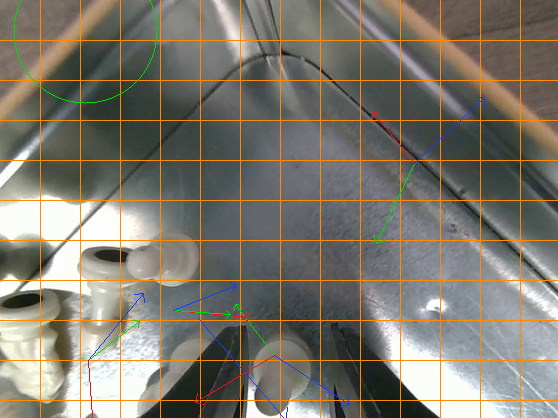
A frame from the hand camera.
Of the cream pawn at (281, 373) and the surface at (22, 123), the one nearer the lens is the surface at (22, 123).
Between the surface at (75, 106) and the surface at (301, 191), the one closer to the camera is the surface at (75, 106).
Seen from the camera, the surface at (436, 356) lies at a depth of 4 in.
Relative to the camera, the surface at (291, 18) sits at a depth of 3 in.
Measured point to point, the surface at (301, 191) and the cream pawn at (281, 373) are 2 in apart.
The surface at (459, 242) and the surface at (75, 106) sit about 4 in from each other.
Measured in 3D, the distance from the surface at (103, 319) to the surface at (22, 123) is 2 in.
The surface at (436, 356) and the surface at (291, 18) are 4 in apart.
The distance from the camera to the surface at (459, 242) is 4 in.
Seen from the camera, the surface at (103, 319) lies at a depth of 4 in.
